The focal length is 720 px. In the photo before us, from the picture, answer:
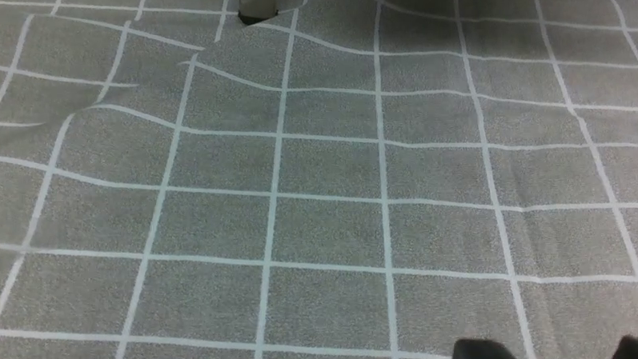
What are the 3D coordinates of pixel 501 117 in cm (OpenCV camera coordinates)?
(8.8, -3.0, 35.7)

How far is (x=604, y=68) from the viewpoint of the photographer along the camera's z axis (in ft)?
1.302

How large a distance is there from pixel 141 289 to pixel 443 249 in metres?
0.120

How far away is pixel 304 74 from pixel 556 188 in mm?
136

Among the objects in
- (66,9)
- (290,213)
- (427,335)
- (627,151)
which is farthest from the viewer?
(66,9)

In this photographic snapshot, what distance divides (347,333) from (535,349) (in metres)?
0.067

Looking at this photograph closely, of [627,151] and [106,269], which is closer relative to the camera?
[106,269]

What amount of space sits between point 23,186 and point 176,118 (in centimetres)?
7.6

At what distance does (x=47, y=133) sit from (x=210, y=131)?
0.073m

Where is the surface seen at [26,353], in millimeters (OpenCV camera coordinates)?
(-102, 61, 245)

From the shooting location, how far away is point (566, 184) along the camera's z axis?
323mm

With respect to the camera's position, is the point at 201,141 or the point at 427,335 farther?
the point at 201,141

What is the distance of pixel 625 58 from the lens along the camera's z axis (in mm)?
405

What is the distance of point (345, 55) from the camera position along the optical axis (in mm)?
392

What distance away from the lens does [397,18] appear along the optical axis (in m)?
0.420

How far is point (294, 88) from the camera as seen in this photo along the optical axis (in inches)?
14.46

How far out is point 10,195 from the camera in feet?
0.969

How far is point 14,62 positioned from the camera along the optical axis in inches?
14.36

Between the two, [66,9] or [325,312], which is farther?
[66,9]

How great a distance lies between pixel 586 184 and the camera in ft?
1.063

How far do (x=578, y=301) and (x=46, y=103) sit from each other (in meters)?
0.255

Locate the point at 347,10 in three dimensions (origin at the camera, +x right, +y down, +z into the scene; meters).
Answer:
(0.016, -0.096, 0.419)

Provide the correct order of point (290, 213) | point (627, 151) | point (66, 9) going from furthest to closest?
1. point (66, 9)
2. point (627, 151)
3. point (290, 213)
